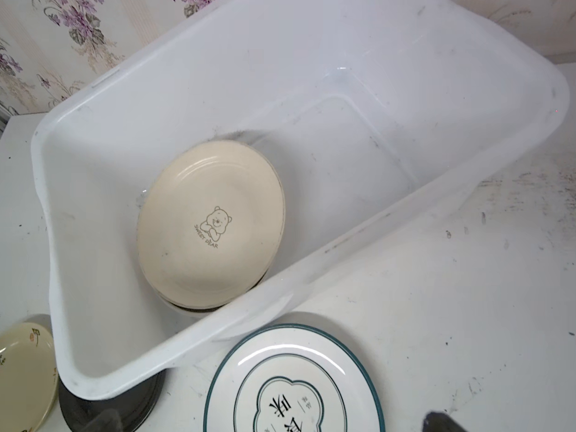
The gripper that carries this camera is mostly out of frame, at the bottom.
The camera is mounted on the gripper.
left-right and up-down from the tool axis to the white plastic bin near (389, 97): 154 mm to the right, 72 mm up
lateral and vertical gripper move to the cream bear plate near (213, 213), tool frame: 69 mm to the left, 55 mm down
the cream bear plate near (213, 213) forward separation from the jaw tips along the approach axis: 323 mm
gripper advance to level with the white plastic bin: 366 mm
